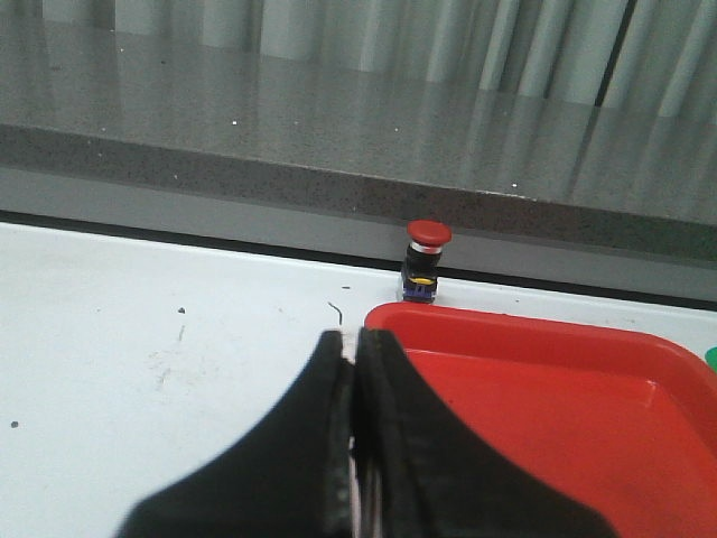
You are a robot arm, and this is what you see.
> What depth does the camera see the point at <9, 466> at?
29.0 cm
> Of the point at <487, 24> and the point at <223, 319>, which one is farther from the camera?
the point at <487, 24>
> How far is it from the point at <487, 24> over to the point at <9, 466>?
106.0 cm
> what's the gap in depth from the point at <227, 351> to the point at <182, 22>
67.9 cm
> Depth to the point at <543, 474>, please.
33.8 cm
> If I'm looking through this camera, how far away is the point at <449, 293>?
53.5 cm
